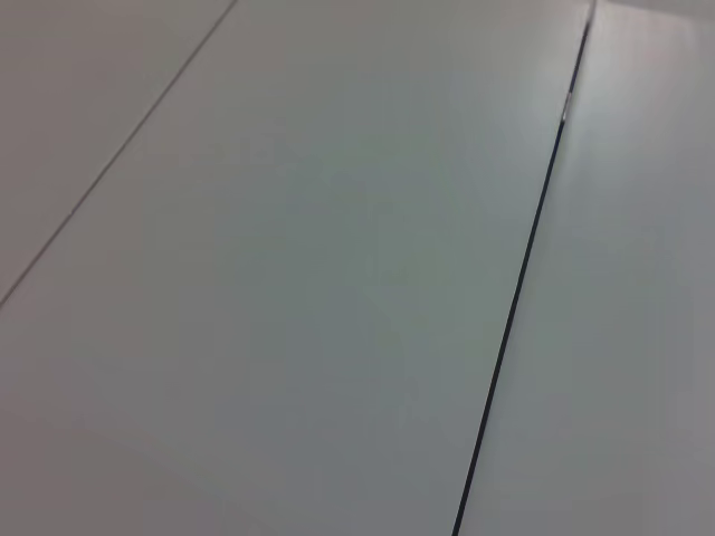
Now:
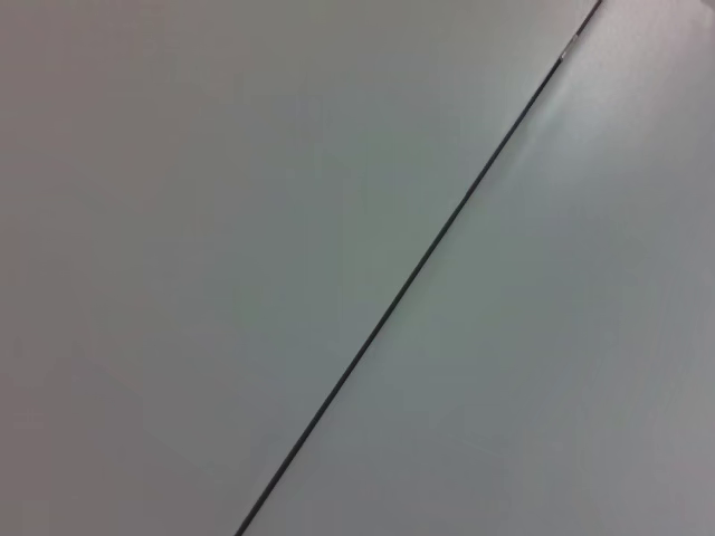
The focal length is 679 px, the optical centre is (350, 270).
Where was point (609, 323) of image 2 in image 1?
[698, 362]
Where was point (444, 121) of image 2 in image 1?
[474, 219]
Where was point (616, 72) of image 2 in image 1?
[618, 117]
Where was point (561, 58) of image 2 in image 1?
[562, 123]
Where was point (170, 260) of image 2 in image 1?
[273, 433]
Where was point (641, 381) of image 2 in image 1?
out of view
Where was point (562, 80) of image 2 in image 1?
[571, 144]
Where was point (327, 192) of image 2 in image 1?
[391, 322]
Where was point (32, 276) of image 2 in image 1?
[161, 488]
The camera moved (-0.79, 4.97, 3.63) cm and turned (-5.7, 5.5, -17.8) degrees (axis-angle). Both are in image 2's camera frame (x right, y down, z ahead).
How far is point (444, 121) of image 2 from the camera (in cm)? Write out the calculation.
In image 1: (474, 219)
Lens distortion: small
Corrected for the turn = (474, 219) rotated by (5.7, -5.5, 17.8) degrees = (429, 183)
Disparity in y = 183 - 121 = 62 px
Pixels from centre = 183 - 270 = -87 px
Depth = (focal length * move down - pixels from centre * move ahead) / disparity = (679 * 4.97 - (-87) * 3.63) / 62 = (3374.63 - (-315.81)) / 62 = 3690.44 / 62 = 59.5 cm
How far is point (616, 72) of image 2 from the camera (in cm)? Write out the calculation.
In image 1: (618, 117)
Lens distortion: small
Corrected for the turn = (618, 117) rotated by (5.7, -5.5, 17.8) degrees = (594, 131)
Disparity in y = 131 - 72 = 59 px
Pixels from centre = 131 - 270 = -139 px
Depth = (focal length * move down - pixels from centre * move ahead) / disparity = (679 * 4.97 - (-139) * 3.63) / 59 = (3374.63 - (-504.57)) / 59 = 3879.2 / 59 = 65.7 cm
